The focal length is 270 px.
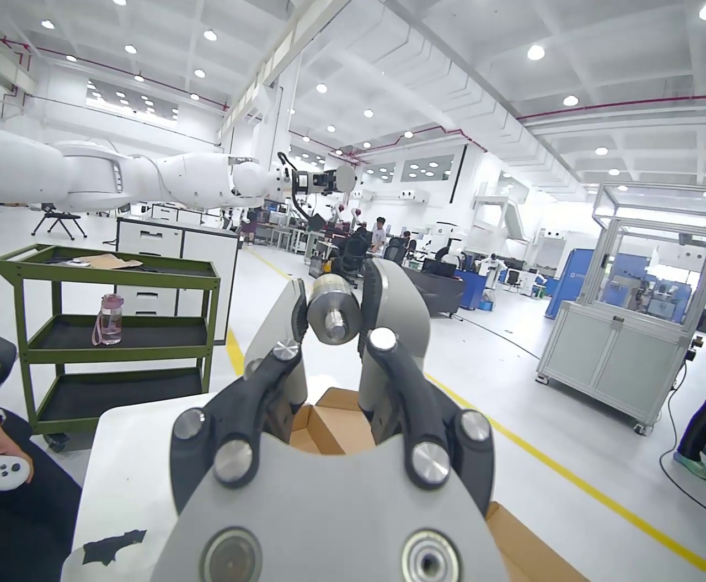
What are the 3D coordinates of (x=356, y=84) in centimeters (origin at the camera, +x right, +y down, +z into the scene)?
(21.6, -339.1, 441.3)

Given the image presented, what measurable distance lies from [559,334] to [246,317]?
287.4cm

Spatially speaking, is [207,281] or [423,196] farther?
[423,196]

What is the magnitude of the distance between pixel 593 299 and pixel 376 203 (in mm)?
5098

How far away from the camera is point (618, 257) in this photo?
2128 millimetres

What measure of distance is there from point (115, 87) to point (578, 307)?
889.2cm

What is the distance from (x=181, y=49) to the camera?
14.329ft

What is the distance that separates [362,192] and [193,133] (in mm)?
4282

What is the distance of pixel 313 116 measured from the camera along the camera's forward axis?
6.00 meters

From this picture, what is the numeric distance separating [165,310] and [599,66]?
5.05 m

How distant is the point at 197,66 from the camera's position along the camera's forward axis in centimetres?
486.7

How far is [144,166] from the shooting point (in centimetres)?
47.3

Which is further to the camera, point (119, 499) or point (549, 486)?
point (549, 486)

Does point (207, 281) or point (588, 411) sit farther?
point (588, 411)

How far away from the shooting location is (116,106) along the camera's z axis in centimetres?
549.5

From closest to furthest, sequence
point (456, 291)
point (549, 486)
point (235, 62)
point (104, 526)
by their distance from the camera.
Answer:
point (104, 526)
point (549, 486)
point (456, 291)
point (235, 62)

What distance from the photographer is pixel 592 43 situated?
2.40 meters

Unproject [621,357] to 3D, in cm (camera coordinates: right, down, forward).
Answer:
(213.5, 58.8, 184.1)

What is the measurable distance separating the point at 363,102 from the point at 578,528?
607.4cm

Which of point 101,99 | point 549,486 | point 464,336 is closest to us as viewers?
point 549,486

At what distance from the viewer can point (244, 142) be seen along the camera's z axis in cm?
590.6

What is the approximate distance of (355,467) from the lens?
0.06m

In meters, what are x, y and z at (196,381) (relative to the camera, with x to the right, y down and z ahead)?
(-0.805, 0.548, 1.419)
